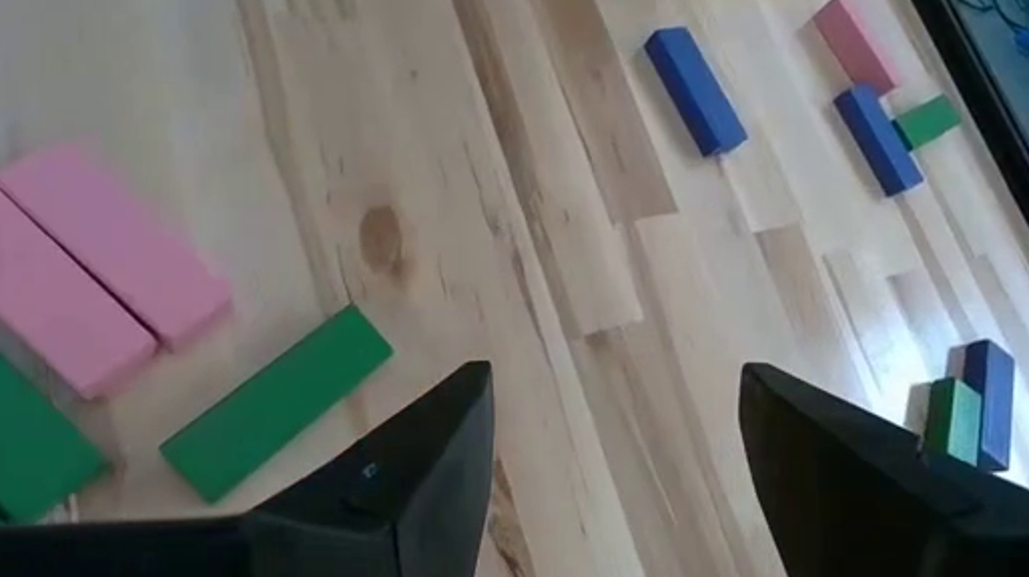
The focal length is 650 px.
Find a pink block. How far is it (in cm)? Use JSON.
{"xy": [59, 185], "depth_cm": 20.4}
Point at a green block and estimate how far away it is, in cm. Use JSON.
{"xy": [227, 443], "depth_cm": 20.2}
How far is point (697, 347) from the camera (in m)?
0.312
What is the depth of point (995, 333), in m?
0.422
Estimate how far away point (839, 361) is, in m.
0.351
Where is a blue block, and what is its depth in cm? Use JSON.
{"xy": [709, 115], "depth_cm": 35.2}
